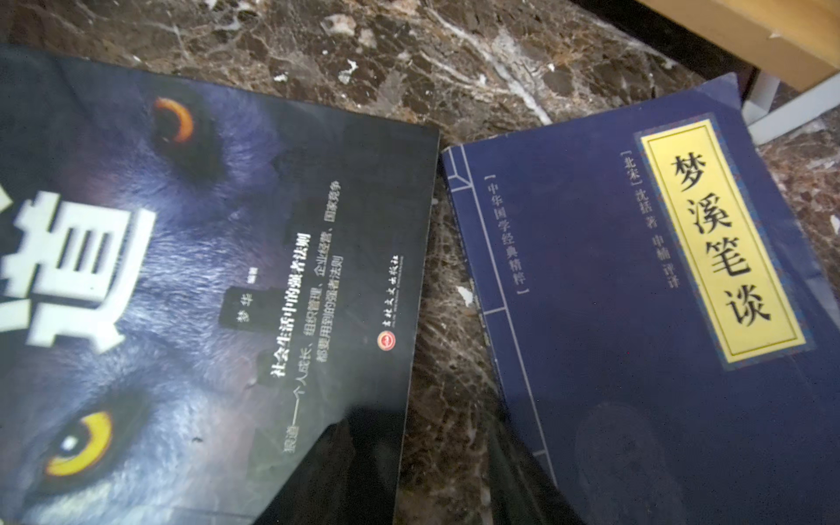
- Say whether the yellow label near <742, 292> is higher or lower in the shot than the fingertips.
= higher
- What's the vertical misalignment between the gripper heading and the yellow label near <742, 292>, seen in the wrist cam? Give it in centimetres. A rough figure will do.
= up: 3
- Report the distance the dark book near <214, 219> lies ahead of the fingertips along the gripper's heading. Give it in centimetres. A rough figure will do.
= 5
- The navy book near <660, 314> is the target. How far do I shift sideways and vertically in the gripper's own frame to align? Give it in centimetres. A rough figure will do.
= right: 10, up: 2
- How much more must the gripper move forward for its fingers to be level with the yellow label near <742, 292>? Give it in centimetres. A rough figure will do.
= 4
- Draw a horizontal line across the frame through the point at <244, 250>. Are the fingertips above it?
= no
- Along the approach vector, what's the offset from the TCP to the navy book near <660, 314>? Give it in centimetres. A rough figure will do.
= 3
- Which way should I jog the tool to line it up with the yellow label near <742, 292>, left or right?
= right
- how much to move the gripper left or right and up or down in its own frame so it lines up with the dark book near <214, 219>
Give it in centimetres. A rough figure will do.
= left: 7, up: 5
